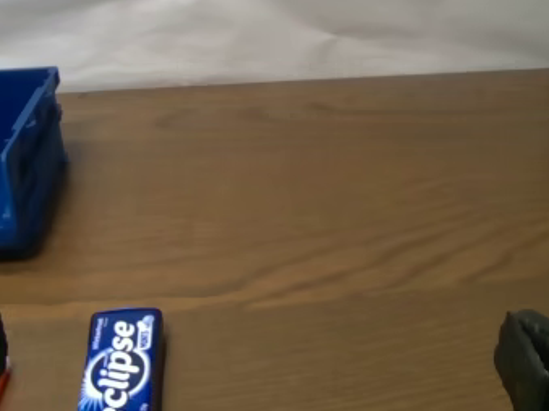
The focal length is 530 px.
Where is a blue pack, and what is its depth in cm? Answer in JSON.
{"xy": [120, 392], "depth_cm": 25.2}
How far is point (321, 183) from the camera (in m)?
0.448
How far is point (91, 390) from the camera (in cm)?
25.2
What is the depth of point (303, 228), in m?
0.396
